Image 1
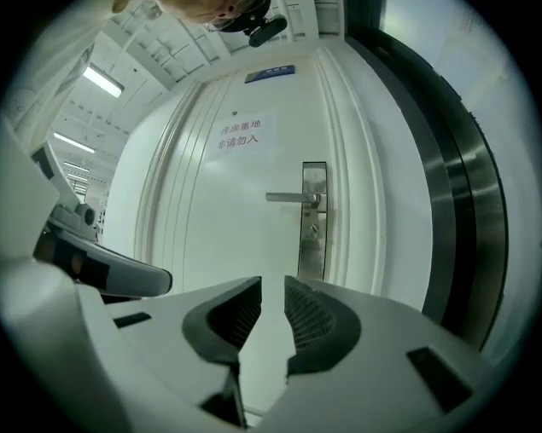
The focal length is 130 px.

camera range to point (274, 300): 33cm.
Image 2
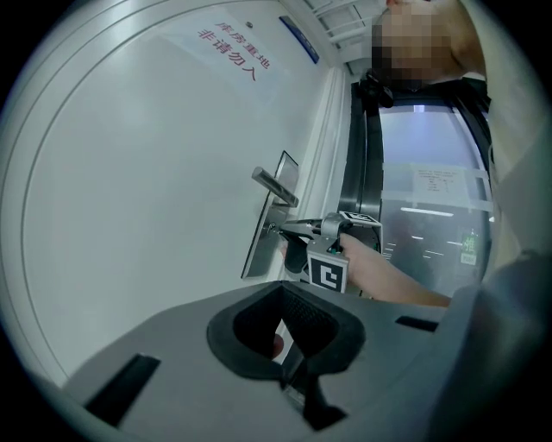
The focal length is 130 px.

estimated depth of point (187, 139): 17cm.
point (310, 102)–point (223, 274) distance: 61cm.
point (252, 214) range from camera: 28cm.
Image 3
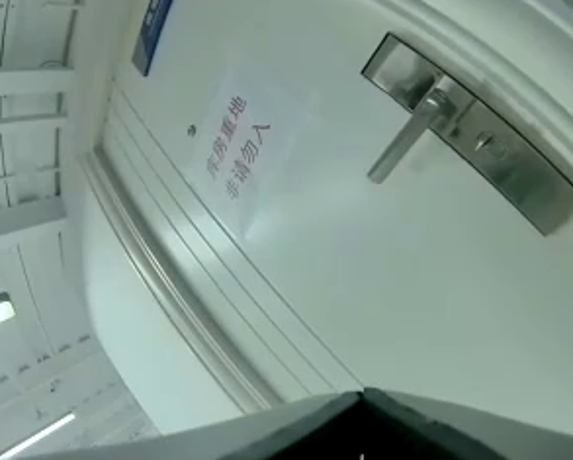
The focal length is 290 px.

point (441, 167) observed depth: 32cm.
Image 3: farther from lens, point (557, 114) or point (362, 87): Point (362, 87).
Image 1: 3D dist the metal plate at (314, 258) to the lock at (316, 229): 8cm.
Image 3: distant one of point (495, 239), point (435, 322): Point (435, 322).
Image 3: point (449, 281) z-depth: 33cm.
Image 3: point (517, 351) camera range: 28cm.
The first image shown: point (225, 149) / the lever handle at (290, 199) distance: 36cm.
